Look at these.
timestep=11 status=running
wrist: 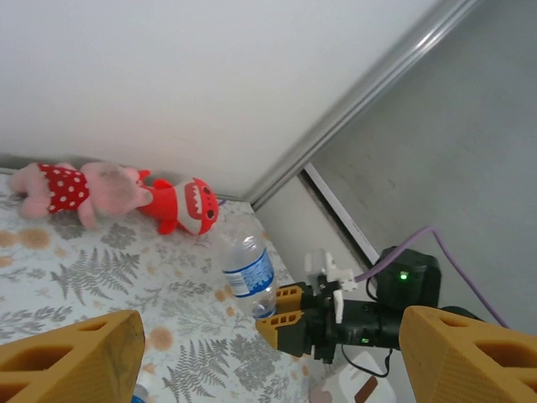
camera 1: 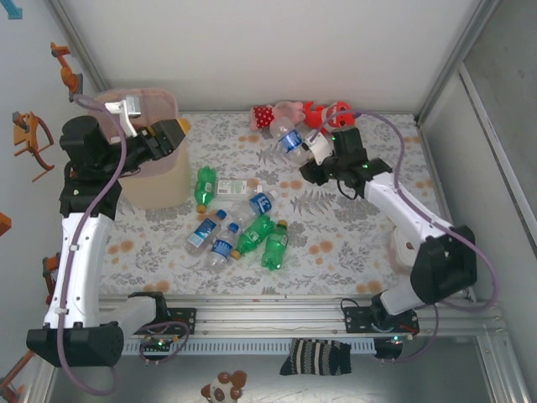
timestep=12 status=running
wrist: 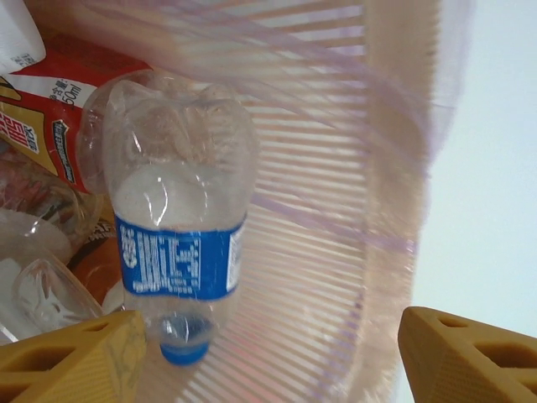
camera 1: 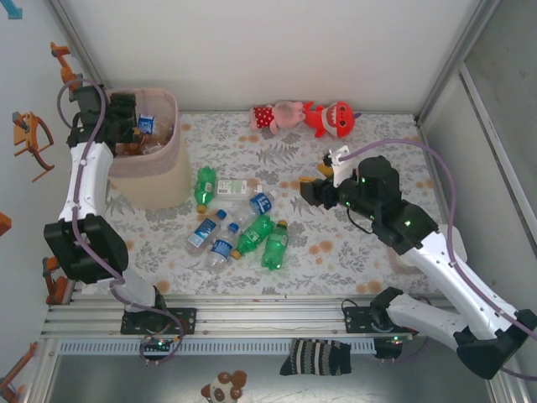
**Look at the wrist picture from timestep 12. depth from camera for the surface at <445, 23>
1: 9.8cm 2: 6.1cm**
1

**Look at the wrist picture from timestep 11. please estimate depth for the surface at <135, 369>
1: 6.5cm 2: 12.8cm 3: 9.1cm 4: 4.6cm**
3

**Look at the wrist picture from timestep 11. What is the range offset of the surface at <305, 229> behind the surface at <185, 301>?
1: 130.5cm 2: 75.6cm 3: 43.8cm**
3

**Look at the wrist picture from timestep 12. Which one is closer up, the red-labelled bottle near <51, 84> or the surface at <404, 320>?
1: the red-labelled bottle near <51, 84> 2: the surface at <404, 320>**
2

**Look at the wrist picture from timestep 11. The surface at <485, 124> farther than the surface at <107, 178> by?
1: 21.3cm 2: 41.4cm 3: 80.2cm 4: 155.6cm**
1

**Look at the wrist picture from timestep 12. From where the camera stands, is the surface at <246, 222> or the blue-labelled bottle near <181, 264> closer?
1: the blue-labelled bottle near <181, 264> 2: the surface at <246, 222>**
1

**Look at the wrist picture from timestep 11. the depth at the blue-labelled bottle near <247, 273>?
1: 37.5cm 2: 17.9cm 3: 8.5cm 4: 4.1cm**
1

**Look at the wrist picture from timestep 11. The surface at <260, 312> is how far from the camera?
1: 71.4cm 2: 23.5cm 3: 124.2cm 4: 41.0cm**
4

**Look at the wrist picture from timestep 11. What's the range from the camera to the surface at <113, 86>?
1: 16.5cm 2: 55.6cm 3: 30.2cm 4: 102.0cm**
2

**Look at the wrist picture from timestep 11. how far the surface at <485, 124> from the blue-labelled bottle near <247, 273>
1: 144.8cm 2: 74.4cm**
2

